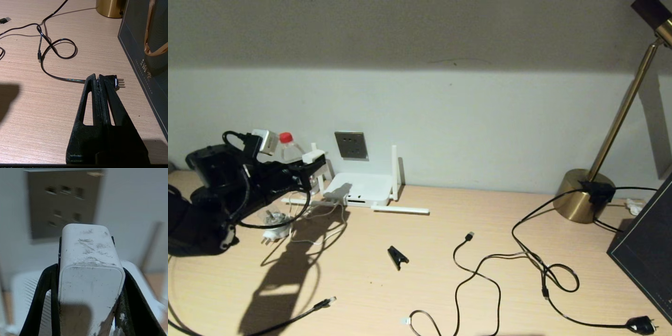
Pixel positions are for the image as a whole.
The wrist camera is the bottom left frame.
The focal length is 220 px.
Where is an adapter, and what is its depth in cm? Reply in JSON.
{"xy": [89, 282], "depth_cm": 9.8}
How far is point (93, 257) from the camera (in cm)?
9.8
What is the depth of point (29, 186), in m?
0.244
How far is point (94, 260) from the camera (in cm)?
9.6
